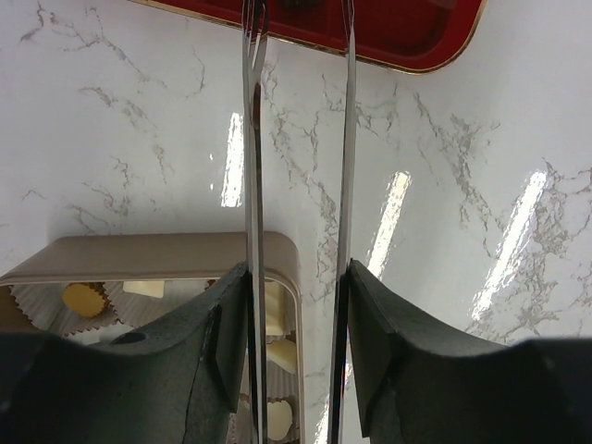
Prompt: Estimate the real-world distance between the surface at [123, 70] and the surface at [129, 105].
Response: 2.0 cm

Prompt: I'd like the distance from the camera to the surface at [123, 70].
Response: 21.6 cm

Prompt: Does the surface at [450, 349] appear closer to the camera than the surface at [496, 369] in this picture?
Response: Nope

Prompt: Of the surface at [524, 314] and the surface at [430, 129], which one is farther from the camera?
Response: The surface at [524, 314]

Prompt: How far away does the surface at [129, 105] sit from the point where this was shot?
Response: 22.4 cm

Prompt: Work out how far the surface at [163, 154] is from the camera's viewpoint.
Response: 23.5 cm

